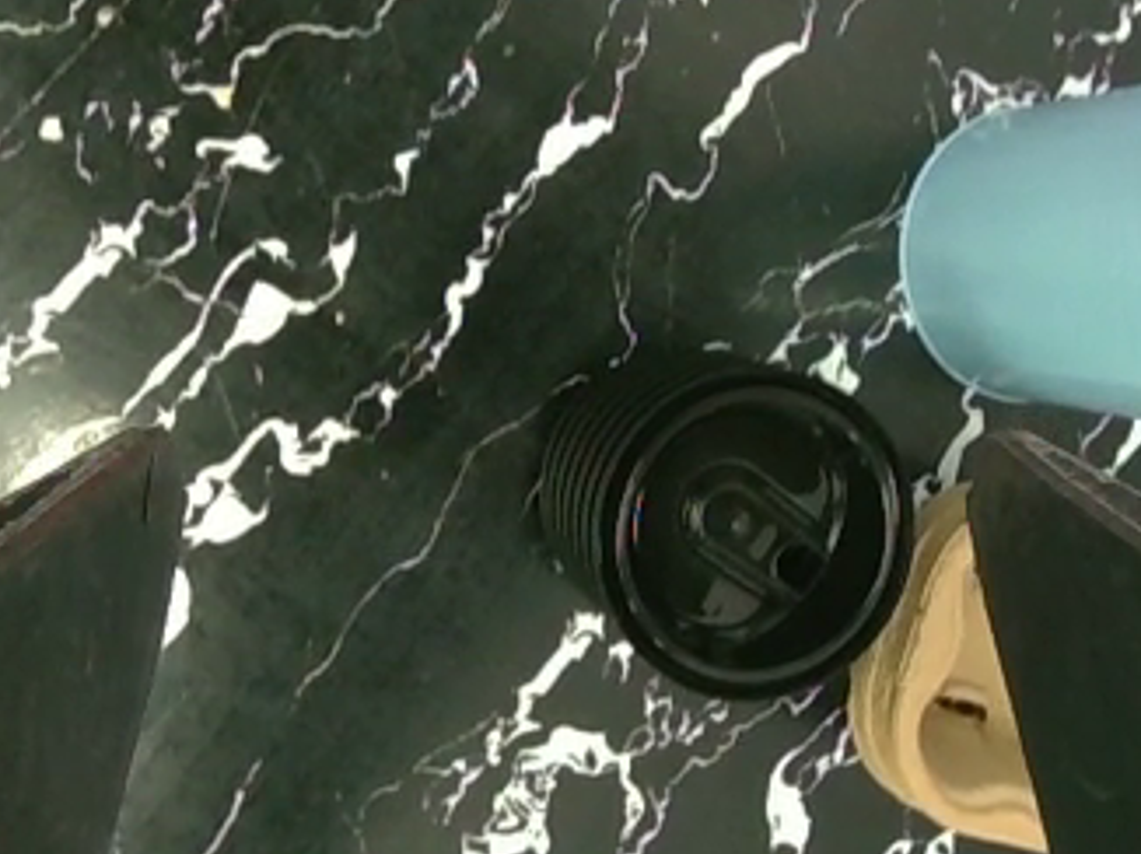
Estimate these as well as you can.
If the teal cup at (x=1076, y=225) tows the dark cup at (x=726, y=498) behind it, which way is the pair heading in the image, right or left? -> Right
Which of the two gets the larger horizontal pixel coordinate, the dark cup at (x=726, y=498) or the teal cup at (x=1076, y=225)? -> The teal cup
